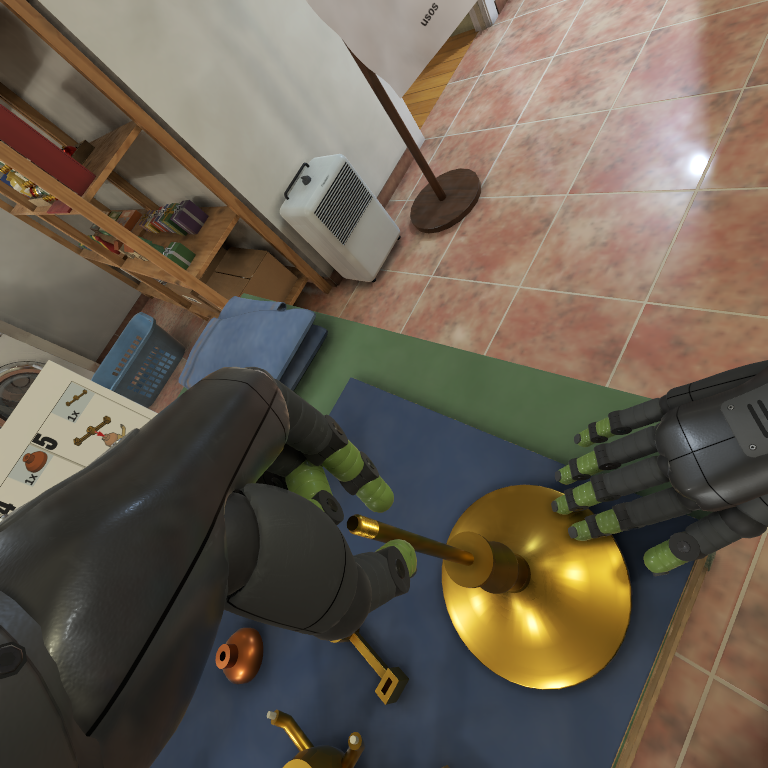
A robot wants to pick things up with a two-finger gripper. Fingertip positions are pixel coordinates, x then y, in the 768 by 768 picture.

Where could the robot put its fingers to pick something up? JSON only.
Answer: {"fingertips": [[381, 668], [410, 702]]}

